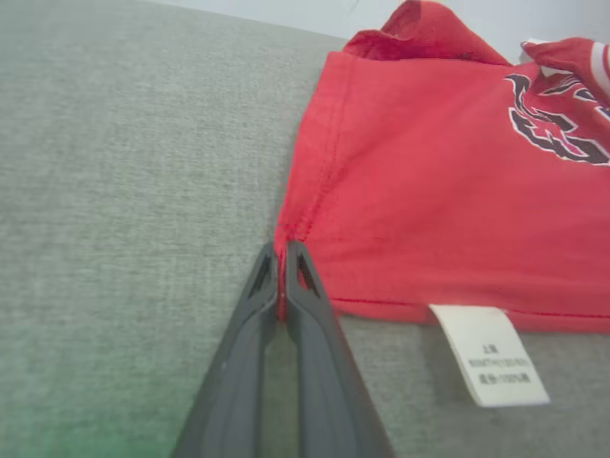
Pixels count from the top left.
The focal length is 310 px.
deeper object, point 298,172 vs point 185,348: point 298,172
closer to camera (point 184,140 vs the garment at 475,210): point 184,140
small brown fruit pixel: small brown fruit not visible
